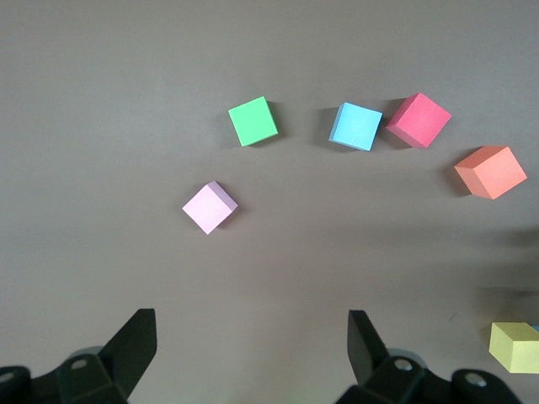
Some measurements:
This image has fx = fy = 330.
Q1. Does the blue block at pixel x=356, y=124 measure less than 30mm from side to side? (yes/no)
A1. no

Q2. Give me the width of the green block at pixel x=251, y=118, please.
A2. It's about 60mm across.

Q3. Tell me the distance between the pink cube at pixel x=419, y=118 and the orange block at pixel x=491, y=172.
A3. Roughly 141mm.

